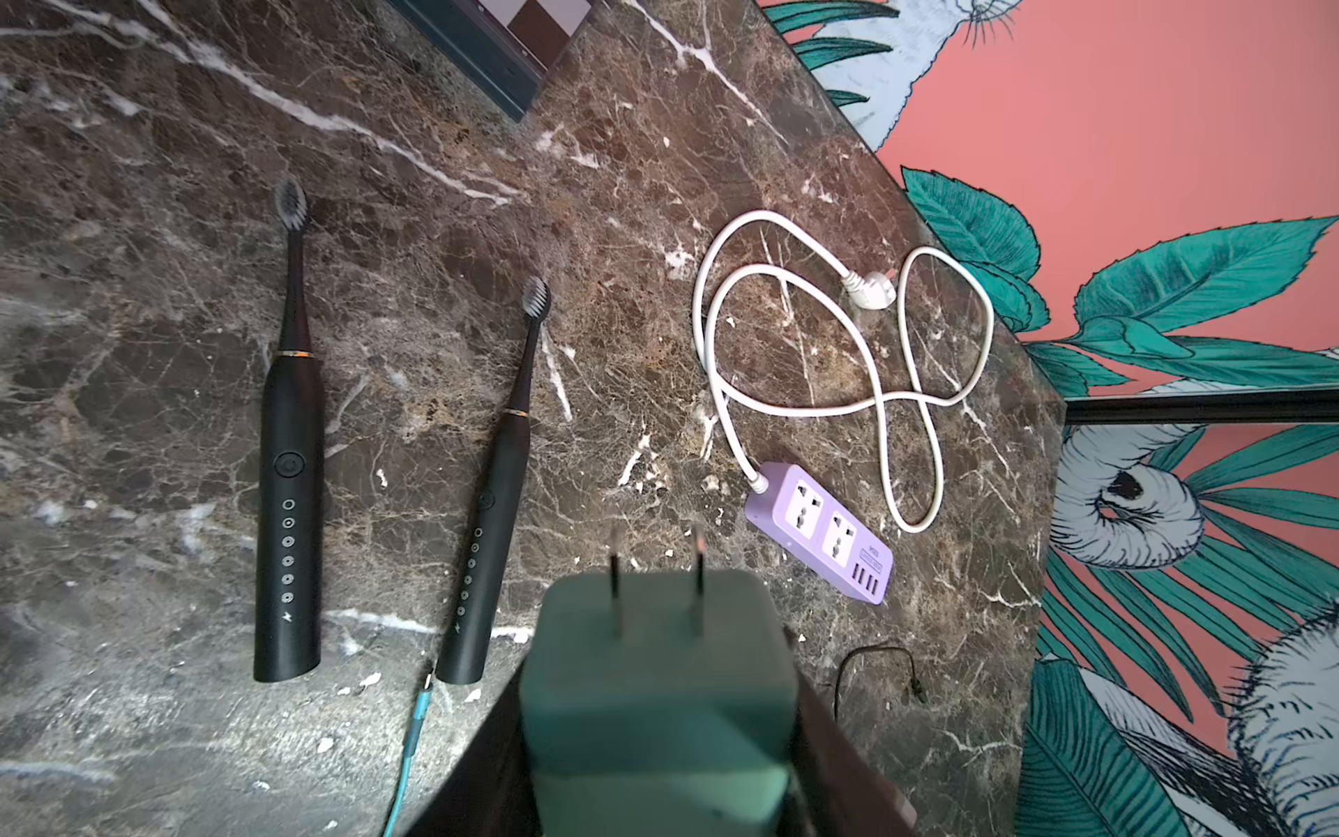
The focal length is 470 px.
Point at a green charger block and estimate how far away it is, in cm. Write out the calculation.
Pixel: (657, 692)
Edge pixels: (521, 706), (796, 701)
Apparent size = √((796 - 521)² + (706 - 701)²) = 275 px
Physical size ≈ 3.9 cm
Distance = focal length × physical size / apparent size = 470 × 3.9 / 275 = 6.7 cm
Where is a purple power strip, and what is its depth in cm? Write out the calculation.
Pixel: (797, 513)
Edge pixels: (800, 559), (842, 506)
Apparent size = √((842 - 800)² + (559 - 506)²) = 68 px
Physical size ≈ 5.6 cm
Distance = focal length × physical size / apparent size = 470 × 5.6 / 68 = 38.7 cm
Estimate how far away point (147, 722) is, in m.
0.20
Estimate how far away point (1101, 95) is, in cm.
41.4
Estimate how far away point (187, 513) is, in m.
0.21
